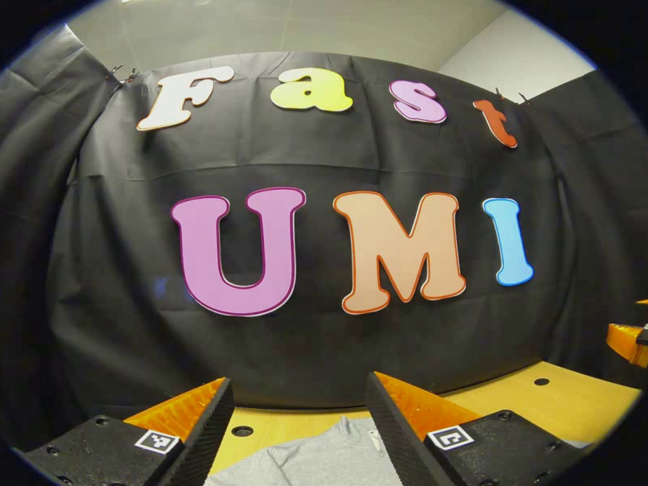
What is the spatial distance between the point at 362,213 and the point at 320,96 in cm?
45.0

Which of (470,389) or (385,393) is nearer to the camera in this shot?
(385,393)

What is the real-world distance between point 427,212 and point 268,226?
1.274 ft

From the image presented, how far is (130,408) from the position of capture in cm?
42.0

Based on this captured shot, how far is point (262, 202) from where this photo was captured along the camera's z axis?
56.8 cm

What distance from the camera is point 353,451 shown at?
34.5 centimetres

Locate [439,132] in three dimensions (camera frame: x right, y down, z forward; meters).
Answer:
(0.365, -0.393, 0.674)

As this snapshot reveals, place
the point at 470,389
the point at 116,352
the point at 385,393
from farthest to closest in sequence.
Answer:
1. the point at 470,389
2. the point at 116,352
3. the point at 385,393

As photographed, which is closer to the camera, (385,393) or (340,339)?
(385,393)

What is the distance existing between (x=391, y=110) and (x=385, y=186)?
0.313 meters

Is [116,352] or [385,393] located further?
[116,352]

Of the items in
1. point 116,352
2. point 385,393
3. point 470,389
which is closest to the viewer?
point 385,393

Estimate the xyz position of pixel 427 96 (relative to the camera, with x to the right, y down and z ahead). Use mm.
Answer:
(380, -593, 722)

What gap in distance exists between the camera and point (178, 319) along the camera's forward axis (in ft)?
1.740

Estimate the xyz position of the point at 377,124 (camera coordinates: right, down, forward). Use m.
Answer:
(0.163, -0.392, 0.665)

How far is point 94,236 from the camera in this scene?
49.0 centimetres

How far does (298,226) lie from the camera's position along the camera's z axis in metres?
0.585

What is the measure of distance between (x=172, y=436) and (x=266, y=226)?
53.0 cm

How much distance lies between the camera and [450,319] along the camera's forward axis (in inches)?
22.32

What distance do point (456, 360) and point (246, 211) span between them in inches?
26.94

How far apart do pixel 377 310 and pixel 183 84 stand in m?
1.035

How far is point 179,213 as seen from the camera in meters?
0.566

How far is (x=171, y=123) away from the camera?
1.998 ft
